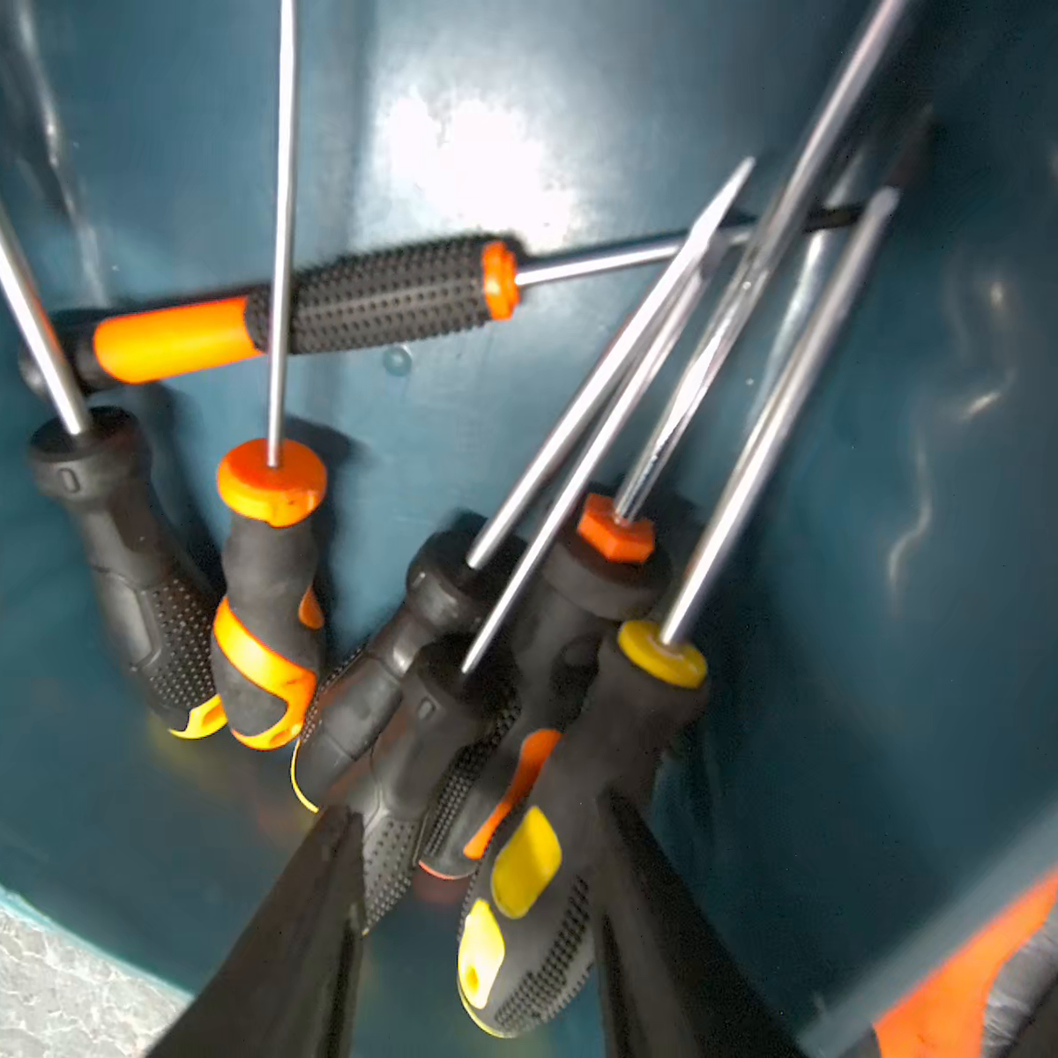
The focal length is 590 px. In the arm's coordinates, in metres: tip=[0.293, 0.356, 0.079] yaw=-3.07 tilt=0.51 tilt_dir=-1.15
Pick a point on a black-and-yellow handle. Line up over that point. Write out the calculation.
Black-and-yellow handle: pixel (560, 825)
Where the gripper would land: (500, 772)
Gap right in the picture ≈ 0.014 m
Gap up in the picture ≈ 0.000 m
Picture right, in the arm's axes = (cos(yaw), sin(yaw)) = (cos(-3.07), sin(-3.07)) = (-0.997, -0.072)
Picture up, in the arm's axes = (-sin(yaw), cos(yaw)) = (0.072, -0.997)
Move = gap right × picture right + gap up × picture up = 0.014 × (-0.997, -0.072) + 0.000 × (0.072, -0.997) = (-0.014, -0.001) m
Target = tip + move = (0.293, 0.356) + (-0.014, -0.001) = (0.279, 0.355) m
Distance to move = √((-0.014)² + (-0.001)²) = 0.014 m
Already lined up (within 0.02 m)? 0.014 < 0.02, so yes
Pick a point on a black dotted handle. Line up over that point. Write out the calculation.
Black dotted handle: pixel (406, 825)
Where the gripper would land: (500, 772)
Gap right in the picture ≈ -0.018 m
Gap up in the picture ≈ -0.008 m
Picture right, in the arm's axes = (cos(yaw), sin(yaw)) = (cos(-3.07), sin(-3.07)) = (-0.997, -0.072)
Picture up, in the arm's axes = (-sin(yaw), cos(yaw)) = (0.072, -0.997)
Move = gap right × picture right + gap up × picture up = -0.018 × (-0.997, -0.072) + (-0.008) × (0.072, -0.997) = (0.017, 0.009) m
Target = tip + move = (0.293, 0.356) + (0.017, 0.009) = (0.310, 0.365) m
Distance to move = √(0.017² + 0.009²) = 0.019 m
Already lined up (within 0.02 m)? 0.019 < 0.02, so yes
